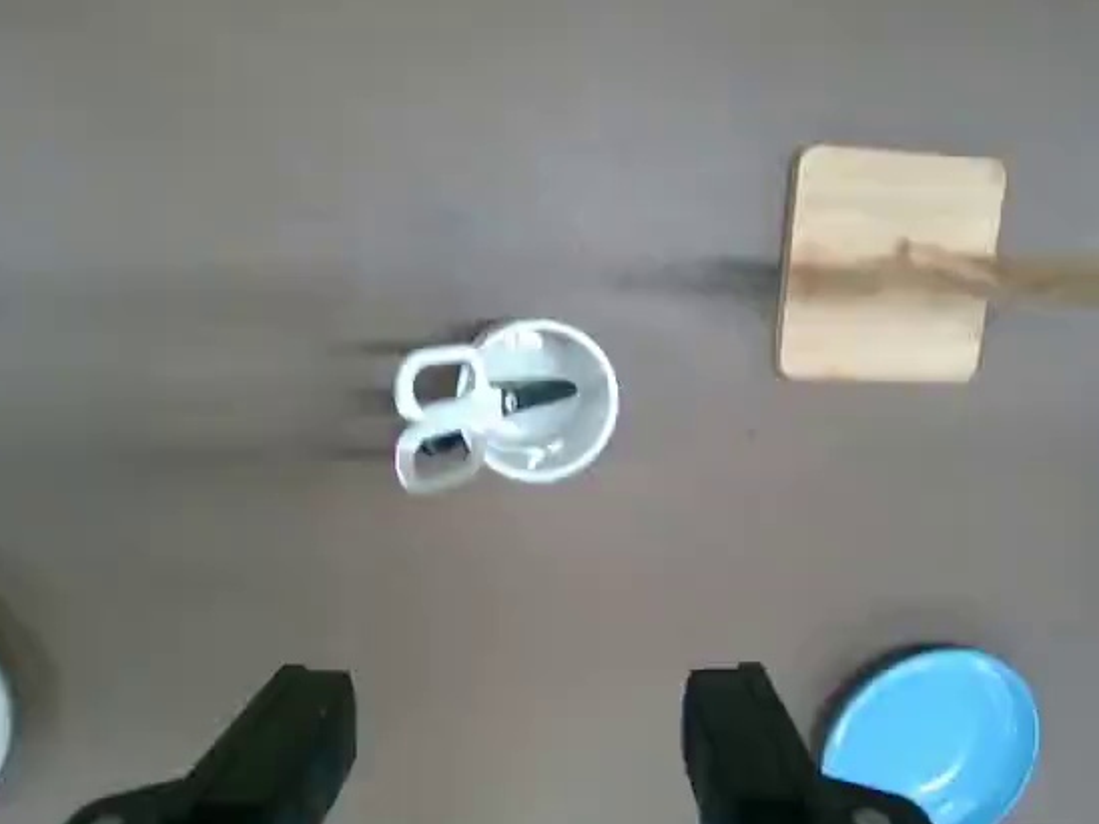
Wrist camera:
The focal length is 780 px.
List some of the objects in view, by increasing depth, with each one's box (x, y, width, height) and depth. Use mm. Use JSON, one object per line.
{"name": "white scissors", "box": [395, 345, 110, 148], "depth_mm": 444}
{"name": "white cup", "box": [395, 319, 225, 174], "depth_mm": 508}

